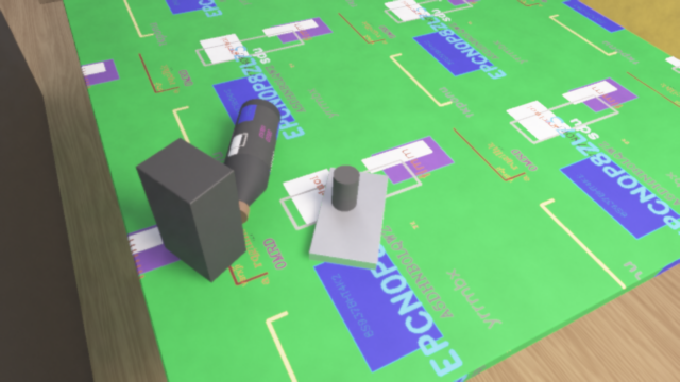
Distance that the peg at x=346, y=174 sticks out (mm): 51
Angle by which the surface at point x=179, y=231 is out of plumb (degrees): 0
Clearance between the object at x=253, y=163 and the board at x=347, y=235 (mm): 72
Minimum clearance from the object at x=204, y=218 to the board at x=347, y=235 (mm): 75
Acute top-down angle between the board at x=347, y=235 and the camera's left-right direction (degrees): 81
